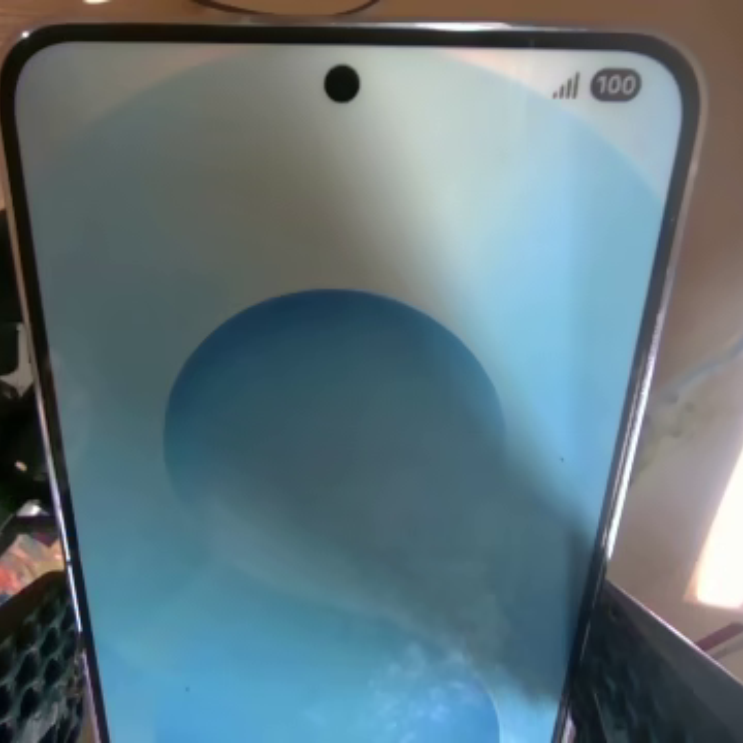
Current distance from fingertips to the phone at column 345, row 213, in centimetres? Digits only. 5.7
